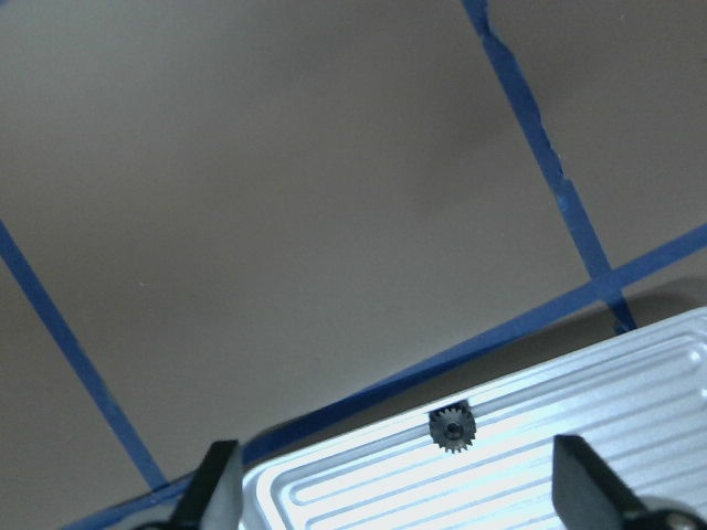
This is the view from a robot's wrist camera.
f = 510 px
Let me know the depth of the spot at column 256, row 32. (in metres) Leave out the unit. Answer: 0.222
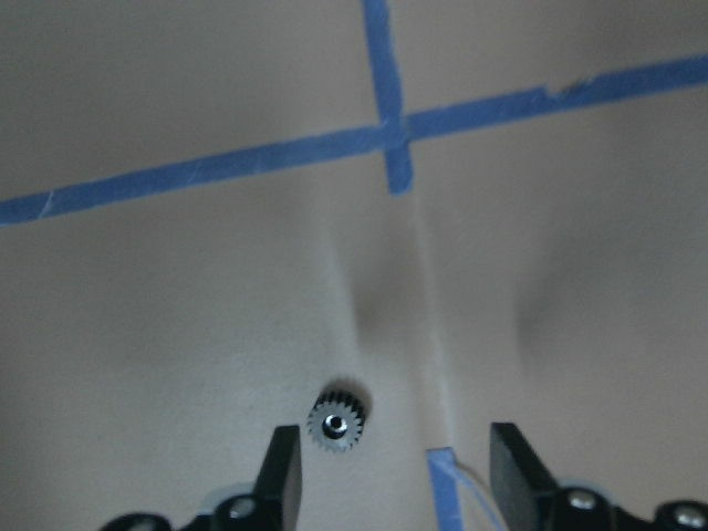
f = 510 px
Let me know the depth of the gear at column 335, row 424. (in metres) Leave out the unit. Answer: 0.209
